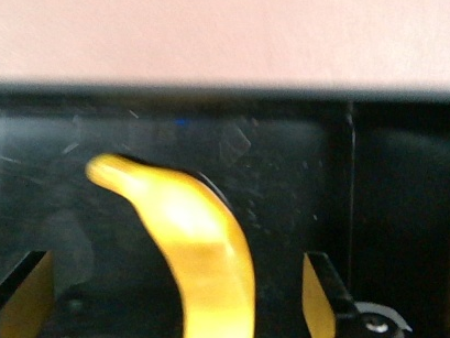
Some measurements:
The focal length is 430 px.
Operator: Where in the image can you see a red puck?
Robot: No red puck in view, so I can't say.
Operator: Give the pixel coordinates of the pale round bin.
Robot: I can't tell, because I don't see any pale round bin.
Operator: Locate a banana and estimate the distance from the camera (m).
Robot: (x=195, y=260), 0.195 m
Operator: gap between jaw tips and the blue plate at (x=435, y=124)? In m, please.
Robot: I don't see any blue plate in this image.
